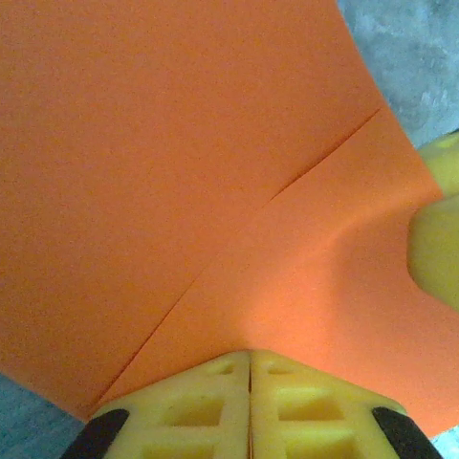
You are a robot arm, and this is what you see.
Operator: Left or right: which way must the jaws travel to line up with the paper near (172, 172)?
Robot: left
